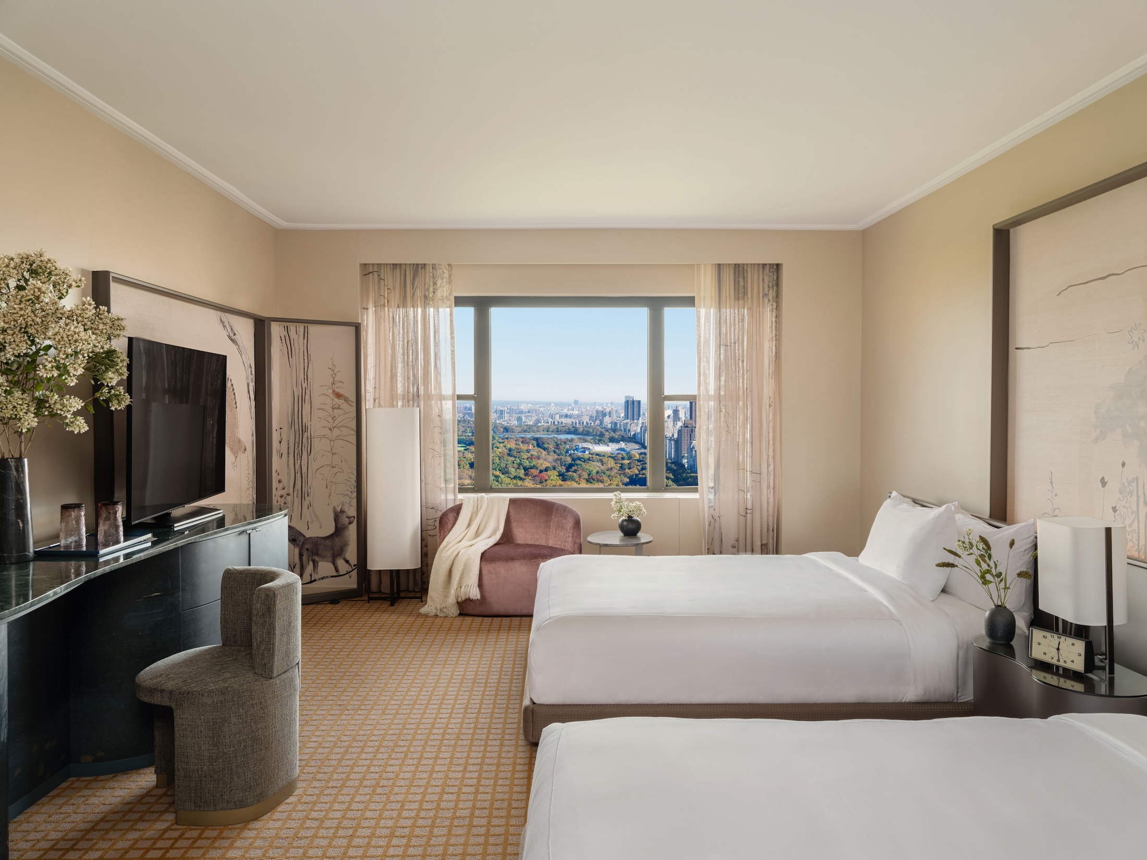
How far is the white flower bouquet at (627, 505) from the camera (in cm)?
512.9
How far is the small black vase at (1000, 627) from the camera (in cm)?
261.1
